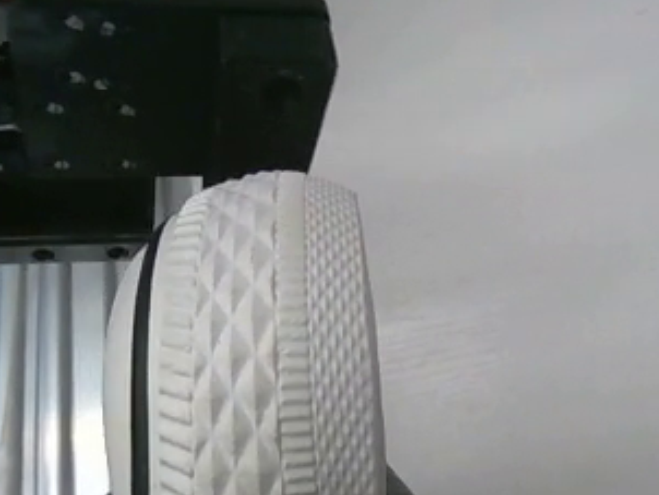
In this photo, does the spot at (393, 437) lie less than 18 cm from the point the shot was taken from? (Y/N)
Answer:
N
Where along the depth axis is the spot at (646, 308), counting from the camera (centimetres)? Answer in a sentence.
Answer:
Along the camera's viewing axis, the spot at (646, 308) is 40.1 cm out.
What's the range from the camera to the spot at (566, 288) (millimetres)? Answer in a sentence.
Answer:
Relative to the camera, the spot at (566, 288) sits at a depth of 417 mm.
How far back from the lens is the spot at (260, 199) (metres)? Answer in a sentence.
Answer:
The spot at (260, 199) lies at roughly 0.102 m from the camera.
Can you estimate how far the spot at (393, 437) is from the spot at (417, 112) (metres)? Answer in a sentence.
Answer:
The spot at (393, 437) lies at a distance from the spot at (417, 112) of about 0.199 m.
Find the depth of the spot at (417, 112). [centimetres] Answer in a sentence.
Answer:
From where the picture was taken, the spot at (417, 112) is about 50.7 cm away.
